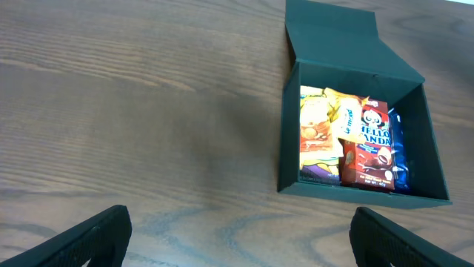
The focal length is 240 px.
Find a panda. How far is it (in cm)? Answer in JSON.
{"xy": [371, 116], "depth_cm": 36.4}
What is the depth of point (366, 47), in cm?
43.8
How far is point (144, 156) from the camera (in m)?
0.353
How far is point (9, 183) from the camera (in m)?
0.321
